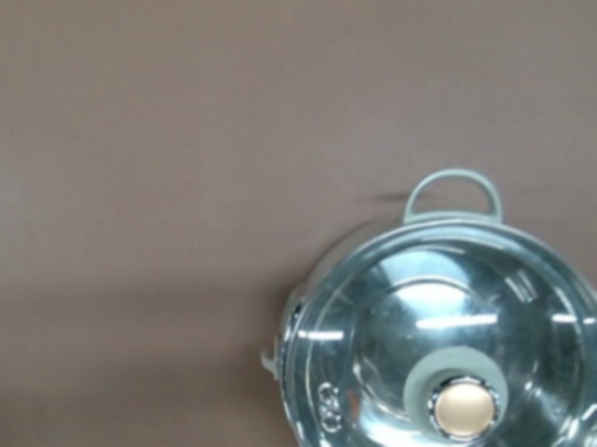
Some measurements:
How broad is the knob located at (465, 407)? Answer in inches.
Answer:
1.5 inches
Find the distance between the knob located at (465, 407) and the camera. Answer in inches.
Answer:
It's about 14.1 inches away.
